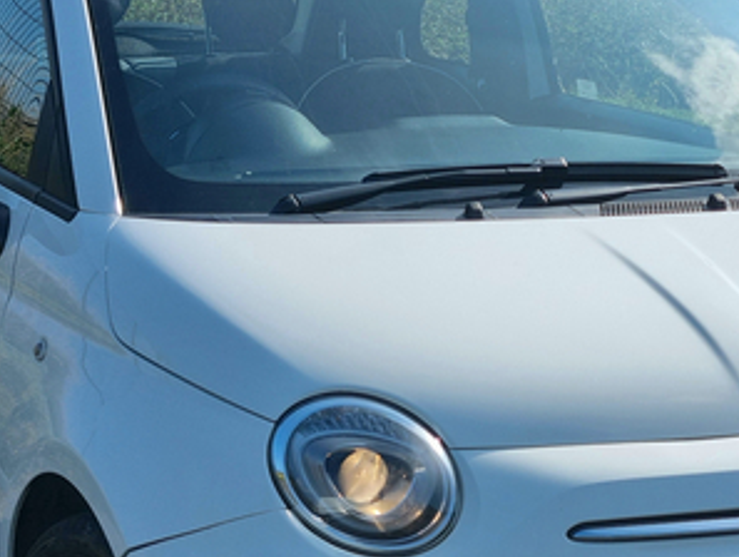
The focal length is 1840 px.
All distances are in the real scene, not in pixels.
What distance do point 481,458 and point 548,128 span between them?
1.21 m

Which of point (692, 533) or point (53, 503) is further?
point (53, 503)

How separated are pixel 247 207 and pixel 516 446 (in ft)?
2.75

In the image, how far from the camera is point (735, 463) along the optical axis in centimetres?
261

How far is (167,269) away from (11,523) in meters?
0.59

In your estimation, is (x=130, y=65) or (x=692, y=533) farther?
(x=130, y=65)

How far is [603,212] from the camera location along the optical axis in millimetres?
3303

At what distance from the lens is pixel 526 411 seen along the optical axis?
2.62 metres

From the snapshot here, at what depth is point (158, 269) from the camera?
2.96 meters

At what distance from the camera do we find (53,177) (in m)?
3.37

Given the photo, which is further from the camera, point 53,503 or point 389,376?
point 53,503

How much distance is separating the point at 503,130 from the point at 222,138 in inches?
22.2

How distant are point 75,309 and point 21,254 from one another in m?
0.30

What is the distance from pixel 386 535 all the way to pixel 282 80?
130 centimetres

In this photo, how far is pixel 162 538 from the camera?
2654 millimetres

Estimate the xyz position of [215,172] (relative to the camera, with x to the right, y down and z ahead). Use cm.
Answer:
(-27, -19, 330)

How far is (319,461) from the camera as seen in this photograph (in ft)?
8.49

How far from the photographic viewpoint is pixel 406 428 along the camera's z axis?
260 centimetres

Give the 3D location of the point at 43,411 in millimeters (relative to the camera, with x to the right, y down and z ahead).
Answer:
(-534, 219, 3034)

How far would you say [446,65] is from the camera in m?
3.79

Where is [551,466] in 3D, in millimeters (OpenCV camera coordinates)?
(255, 264, 2570)
